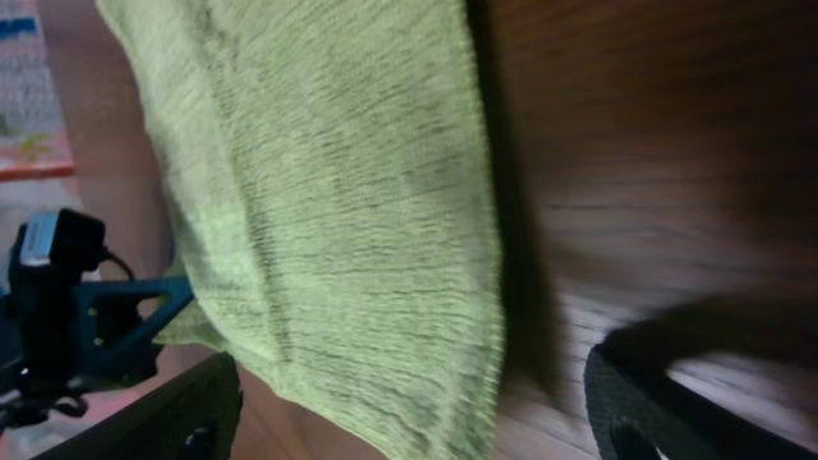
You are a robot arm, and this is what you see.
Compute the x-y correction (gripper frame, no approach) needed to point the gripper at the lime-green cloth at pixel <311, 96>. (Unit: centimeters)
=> left 3.5 centimeters, up 5.2 centimeters
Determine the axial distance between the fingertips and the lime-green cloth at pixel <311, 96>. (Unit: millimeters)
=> approximately 84 millimeters
